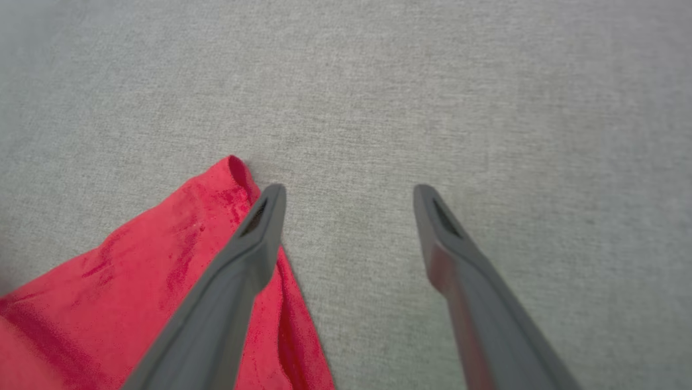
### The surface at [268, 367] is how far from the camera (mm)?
152 millimeters

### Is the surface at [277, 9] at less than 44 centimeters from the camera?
yes

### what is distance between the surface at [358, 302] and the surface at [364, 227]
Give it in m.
0.035 meters

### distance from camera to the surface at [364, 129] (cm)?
18.1 centimeters

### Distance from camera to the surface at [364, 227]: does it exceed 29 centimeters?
no

